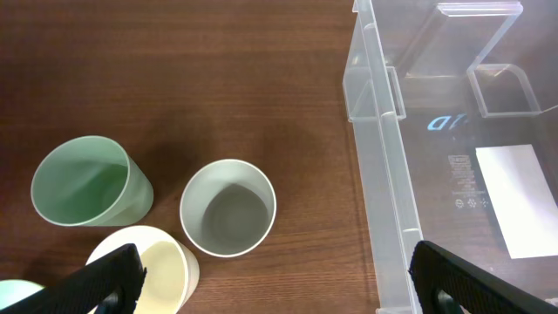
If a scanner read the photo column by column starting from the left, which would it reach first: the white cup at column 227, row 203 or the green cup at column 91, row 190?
The green cup
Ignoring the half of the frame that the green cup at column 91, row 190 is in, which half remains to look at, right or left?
Right
